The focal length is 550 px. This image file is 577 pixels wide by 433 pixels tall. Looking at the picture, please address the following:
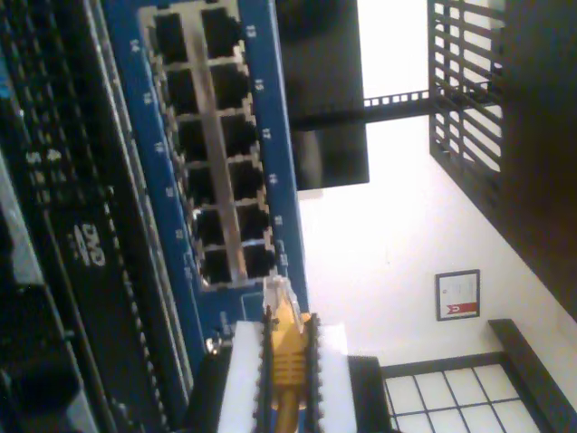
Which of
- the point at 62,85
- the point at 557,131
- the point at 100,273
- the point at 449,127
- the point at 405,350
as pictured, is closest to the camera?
the point at 62,85

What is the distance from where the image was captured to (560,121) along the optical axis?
0.31m

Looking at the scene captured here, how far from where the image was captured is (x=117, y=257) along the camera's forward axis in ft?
0.53

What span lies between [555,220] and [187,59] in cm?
26.2

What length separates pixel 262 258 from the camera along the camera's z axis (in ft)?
0.58

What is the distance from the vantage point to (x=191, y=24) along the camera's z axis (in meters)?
0.14

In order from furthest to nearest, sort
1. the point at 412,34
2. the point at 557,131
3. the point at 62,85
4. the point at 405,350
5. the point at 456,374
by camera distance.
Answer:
the point at 405,350
the point at 456,374
the point at 412,34
the point at 557,131
the point at 62,85

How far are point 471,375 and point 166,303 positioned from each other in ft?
11.12

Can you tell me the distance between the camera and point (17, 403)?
180 mm

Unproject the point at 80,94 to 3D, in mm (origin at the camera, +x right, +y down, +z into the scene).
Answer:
(-53, -31, 141)

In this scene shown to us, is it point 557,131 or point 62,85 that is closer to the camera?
point 62,85

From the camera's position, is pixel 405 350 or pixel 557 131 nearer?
pixel 557 131

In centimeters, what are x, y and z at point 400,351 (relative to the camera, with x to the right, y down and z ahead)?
(74.0, 89.3, 364.3)

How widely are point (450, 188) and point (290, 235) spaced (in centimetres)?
302.1

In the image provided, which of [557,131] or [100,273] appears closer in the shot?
[100,273]

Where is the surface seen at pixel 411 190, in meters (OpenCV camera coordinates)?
(0.681, -0.143, 3.044)

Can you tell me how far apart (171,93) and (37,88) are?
0.03 meters

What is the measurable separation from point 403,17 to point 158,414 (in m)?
2.77

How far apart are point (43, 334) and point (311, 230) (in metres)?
2.95

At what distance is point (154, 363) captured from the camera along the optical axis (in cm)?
17.8

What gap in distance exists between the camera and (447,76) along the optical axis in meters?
0.52

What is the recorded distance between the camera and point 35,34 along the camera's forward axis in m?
0.14

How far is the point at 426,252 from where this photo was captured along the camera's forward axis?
3266 millimetres
